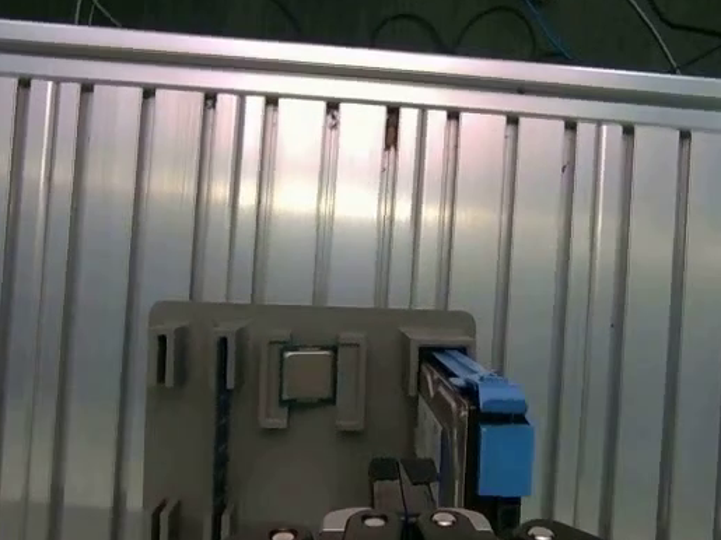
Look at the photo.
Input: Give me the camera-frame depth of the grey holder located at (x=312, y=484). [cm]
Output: The camera is 35.3 centimeters from the grey holder located at (x=312, y=484).
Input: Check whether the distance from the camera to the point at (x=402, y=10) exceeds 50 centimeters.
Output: Yes
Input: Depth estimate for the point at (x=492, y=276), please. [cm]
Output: Around 36.8 centimeters.
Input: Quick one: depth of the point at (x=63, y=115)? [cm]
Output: Depth: 35.9 centimeters.
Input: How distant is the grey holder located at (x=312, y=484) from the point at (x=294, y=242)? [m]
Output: That's roughly 0.155 meters.
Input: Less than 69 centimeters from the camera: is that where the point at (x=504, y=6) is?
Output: No
